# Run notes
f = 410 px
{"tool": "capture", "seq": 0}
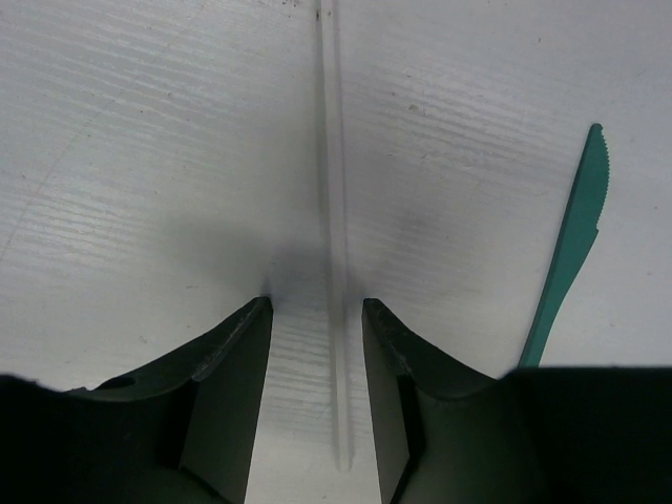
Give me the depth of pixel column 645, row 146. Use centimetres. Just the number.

13.5

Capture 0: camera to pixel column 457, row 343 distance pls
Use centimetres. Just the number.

16.5

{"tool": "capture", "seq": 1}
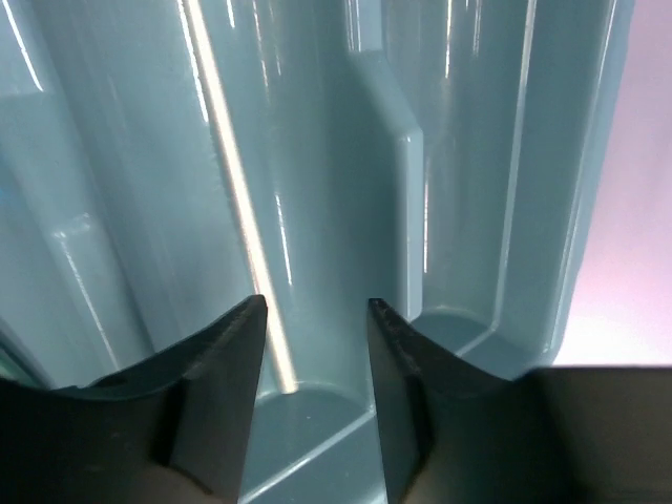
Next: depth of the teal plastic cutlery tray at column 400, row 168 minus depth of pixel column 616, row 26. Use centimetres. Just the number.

-3.2

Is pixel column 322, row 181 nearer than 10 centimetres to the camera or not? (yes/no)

No

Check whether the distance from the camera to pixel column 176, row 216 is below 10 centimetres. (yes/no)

No

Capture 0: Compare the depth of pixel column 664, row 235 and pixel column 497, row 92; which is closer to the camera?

pixel column 497, row 92

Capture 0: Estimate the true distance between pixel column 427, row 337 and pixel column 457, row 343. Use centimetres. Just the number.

1.3

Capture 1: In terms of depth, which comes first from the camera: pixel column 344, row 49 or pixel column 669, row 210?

pixel column 344, row 49

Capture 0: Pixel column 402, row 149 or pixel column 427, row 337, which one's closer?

pixel column 402, row 149

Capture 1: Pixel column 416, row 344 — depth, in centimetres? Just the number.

9.6

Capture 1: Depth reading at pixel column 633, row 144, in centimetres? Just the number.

27.5

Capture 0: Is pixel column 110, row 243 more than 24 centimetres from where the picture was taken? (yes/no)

No

